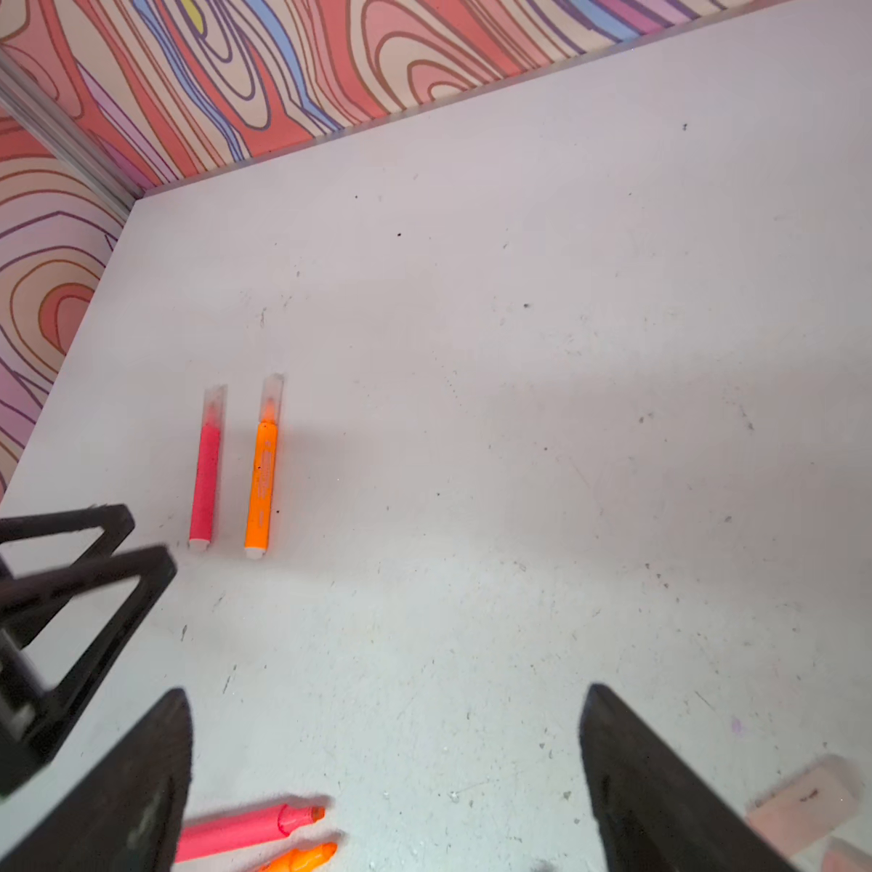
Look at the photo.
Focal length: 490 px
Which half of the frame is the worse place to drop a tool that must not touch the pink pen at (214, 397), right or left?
left
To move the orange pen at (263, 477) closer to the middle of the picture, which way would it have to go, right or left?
right
